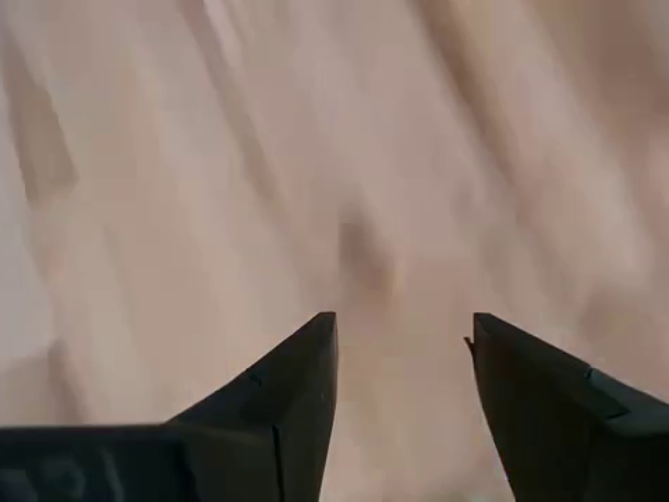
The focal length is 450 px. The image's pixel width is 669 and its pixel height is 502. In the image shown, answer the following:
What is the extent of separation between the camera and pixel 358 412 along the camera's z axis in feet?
0.646

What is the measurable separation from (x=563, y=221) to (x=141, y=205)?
0.646 ft

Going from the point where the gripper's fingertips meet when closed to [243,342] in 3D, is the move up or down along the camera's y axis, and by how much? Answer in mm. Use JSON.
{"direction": "down", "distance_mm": 23}

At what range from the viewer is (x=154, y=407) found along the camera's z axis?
21.8 cm

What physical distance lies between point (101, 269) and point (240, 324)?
78 mm

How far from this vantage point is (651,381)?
17.2cm

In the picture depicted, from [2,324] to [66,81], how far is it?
5.07 inches

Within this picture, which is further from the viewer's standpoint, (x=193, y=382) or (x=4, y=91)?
(x=4, y=91)

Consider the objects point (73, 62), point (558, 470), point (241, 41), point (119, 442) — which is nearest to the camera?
point (119, 442)

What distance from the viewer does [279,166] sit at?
0.215 meters

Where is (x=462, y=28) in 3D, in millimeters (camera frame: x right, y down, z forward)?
(58, -102, 202)

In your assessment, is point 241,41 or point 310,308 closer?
point 310,308

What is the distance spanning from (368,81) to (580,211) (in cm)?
11.1

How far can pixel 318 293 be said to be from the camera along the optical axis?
0.675 ft

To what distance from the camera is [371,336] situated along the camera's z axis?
199 mm

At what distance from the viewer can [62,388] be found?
22.9cm

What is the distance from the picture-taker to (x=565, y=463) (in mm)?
64

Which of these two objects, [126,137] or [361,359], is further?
[126,137]

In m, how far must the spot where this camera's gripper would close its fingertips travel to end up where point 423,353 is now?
0.091

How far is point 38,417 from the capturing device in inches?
9.07

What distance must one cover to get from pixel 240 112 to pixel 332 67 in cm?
4.9

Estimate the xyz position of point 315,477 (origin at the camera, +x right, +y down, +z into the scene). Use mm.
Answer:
(-3, 41, 83)

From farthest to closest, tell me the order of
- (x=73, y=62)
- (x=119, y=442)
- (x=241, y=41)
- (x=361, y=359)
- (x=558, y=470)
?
(x=73, y=62)
(x=241, y=41)
(x=361, y=359)
(x=558, y=470)
(x=119, y=442)

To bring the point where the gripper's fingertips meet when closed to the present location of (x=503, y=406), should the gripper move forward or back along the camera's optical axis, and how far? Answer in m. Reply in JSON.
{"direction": "back", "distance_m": 0.023}

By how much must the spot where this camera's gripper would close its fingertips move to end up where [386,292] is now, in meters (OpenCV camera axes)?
(0.005, -0.001, 0.091)

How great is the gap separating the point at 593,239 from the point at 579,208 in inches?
0.55

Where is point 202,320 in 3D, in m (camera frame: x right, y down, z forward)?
(-0.061, 0.032, 0.217)
